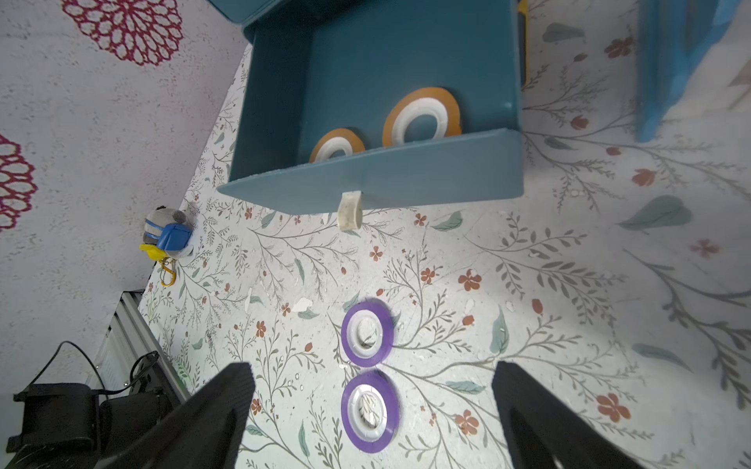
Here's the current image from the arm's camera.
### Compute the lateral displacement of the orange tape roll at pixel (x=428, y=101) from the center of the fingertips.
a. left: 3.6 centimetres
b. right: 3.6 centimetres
b

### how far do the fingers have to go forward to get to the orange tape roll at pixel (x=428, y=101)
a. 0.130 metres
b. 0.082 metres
a

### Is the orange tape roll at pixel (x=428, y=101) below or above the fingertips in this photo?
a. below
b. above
b

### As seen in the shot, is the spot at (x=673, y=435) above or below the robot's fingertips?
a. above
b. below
b

